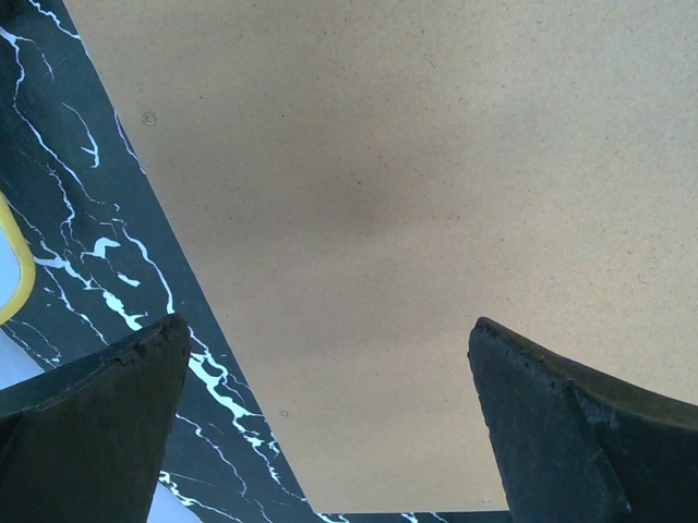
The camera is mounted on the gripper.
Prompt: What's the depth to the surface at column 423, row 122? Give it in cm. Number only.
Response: 17.6

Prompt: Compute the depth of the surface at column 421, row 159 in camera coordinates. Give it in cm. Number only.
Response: 18.4

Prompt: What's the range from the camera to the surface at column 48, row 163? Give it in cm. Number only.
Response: 19.9

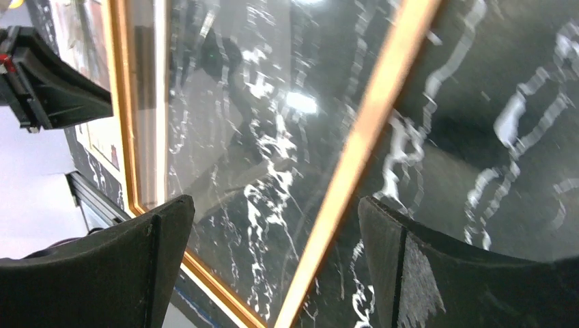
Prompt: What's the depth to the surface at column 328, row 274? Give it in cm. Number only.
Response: 28.0

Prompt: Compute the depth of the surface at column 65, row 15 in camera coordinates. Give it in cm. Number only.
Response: 43.8

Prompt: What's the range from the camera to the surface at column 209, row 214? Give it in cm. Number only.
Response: 37.8

